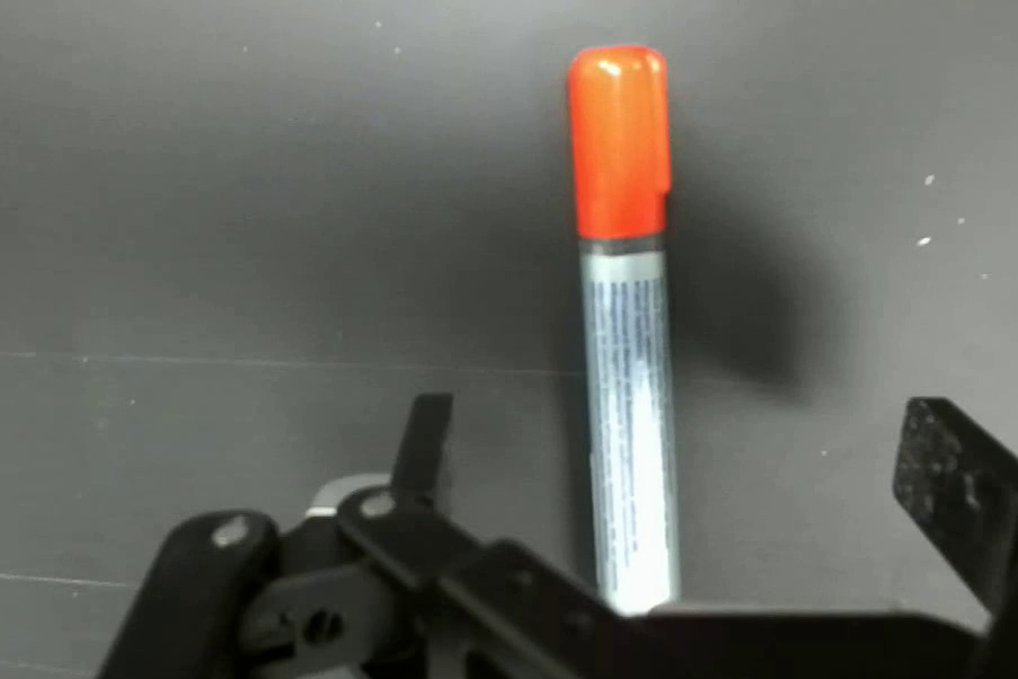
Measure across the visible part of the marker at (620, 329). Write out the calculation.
True size ≈ 1.8 cm
Edge pixels: (585, 331), (668, 327)
Apparent size = sqrt((668 - 585)^2 + (331 - 327)^2) = 83 px
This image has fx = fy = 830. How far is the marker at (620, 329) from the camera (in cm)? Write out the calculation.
Distance from the camera = focal length * true size / apparent size = 830 * 1.8 / 83 = 18.0 cm
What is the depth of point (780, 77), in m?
0.17
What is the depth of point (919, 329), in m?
0.19
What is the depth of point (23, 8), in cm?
17.3
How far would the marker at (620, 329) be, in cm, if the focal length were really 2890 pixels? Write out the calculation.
Distance from the camera = focal length * true size / apparent size = 2890 * 1.8 / 83 = 62.7 cm
